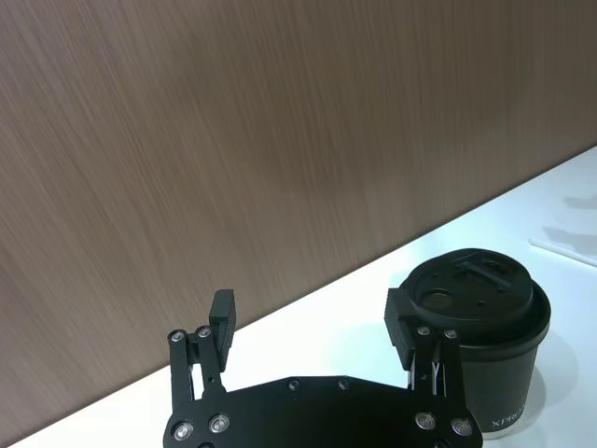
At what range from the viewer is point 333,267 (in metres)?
0.451

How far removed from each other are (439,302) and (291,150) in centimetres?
22.7

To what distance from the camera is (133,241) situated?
1.125 feet

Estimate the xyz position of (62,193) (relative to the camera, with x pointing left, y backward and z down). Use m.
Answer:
(0.198, -0.307, -0.027)

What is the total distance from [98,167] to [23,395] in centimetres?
22.7

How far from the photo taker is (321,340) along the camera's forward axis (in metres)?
0.371

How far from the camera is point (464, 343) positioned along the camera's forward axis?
19.7cm

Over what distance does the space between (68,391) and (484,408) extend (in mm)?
370

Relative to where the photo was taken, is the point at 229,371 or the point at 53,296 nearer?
the point at 53,296

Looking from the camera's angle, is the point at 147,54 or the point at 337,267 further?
the point at 337,267

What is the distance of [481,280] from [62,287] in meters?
0.342

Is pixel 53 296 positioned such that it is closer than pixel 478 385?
No

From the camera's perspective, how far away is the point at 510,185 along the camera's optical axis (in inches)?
21.49

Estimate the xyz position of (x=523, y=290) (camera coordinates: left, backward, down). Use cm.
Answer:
(-12.8, -20.7, 3.7)

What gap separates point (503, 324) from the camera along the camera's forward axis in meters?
0.195

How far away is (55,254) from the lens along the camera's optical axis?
31.8cm

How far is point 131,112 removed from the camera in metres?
0.311
